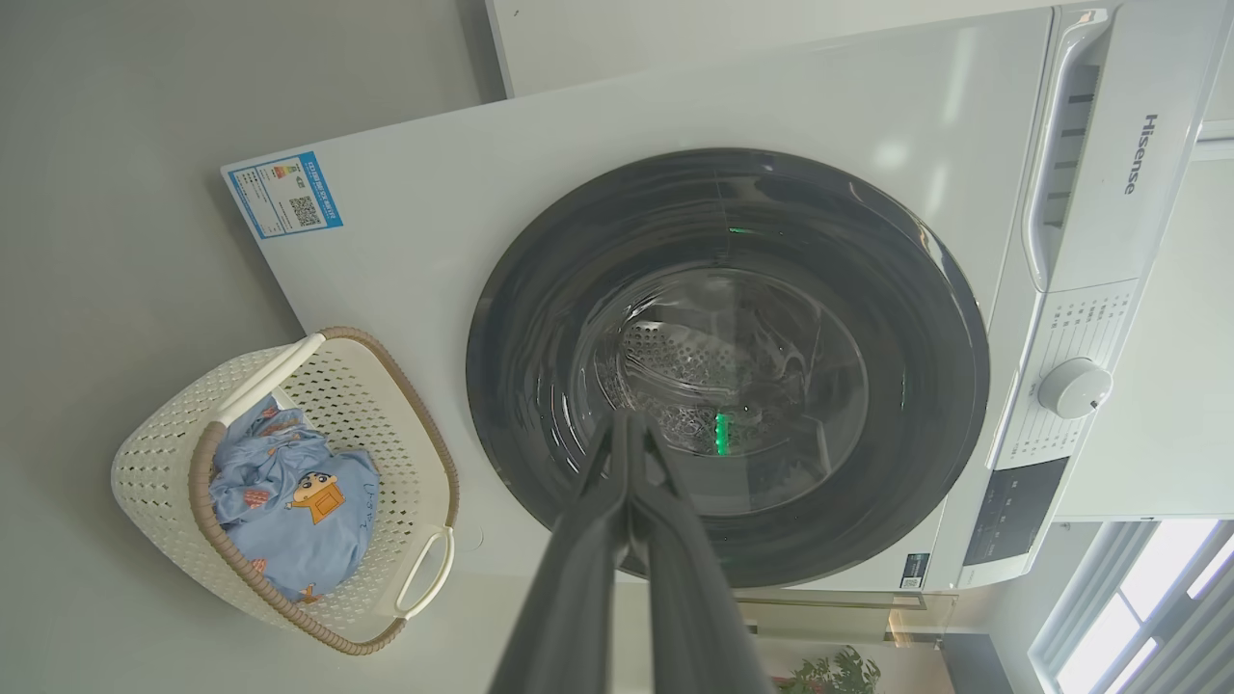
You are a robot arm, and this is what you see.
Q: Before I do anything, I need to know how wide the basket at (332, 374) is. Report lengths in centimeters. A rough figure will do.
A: Around 31cm, I'd say.
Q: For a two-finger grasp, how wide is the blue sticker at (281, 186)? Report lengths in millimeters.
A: Somewhere near 67mm.
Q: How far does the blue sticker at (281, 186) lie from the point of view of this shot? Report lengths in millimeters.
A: About 436mm from the camera.
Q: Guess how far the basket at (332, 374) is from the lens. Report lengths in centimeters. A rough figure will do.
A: 49cm, roughly.
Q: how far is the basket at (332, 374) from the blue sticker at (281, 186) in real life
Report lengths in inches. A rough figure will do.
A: Best guess: 7in.
